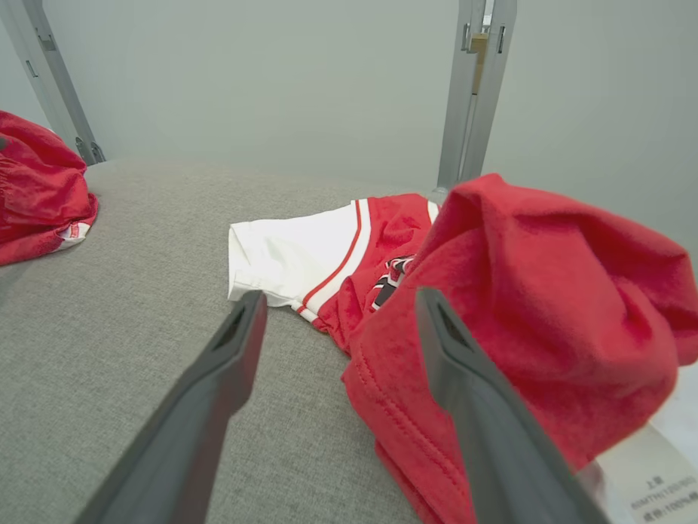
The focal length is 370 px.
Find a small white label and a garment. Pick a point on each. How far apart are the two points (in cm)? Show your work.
Small white label: pixel (670, 498), depth ≈ 12.0 cm
Garment: pixel (13, 206), depth ≈ 33.7 cm
Gap across the image ≈ 43.0 cm
Depth gap = 33.7 - 12.0 = 21.7 cm
Total distance = √(gap across the image² + depth gap²) = √(43.0² + 21.7²) = 48.2 cm
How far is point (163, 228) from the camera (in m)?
0.365
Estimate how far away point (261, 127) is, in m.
0.808
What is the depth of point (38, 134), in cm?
37.8
